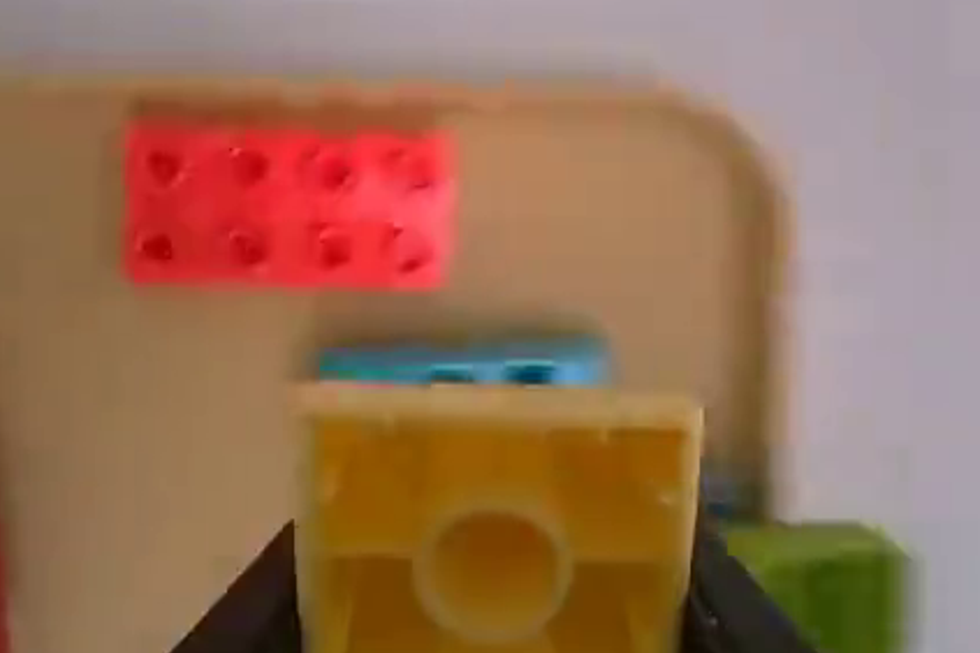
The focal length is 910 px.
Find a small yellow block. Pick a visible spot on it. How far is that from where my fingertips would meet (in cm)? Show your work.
Where the fingertips would meet: at (492, 559), depth: about 9.5 cm
Small yellow block: at (496, 536), depth: about 7.2 cm
Forward = object depth - fingertip depth = 7.2 - 9.5 = -2.3 cm
Right of the fingertips: about 0.0 cm
Down from the fingertips: about -1.0 cm
Distance = sqrt(forward^2 + right^2 + down^2) = sqrt((-2.3)^2 + 0.0^2 + (-1.0)^2) = 2.5 cm
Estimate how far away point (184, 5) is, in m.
0.181
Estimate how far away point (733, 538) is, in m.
0.178
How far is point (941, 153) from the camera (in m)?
0.219
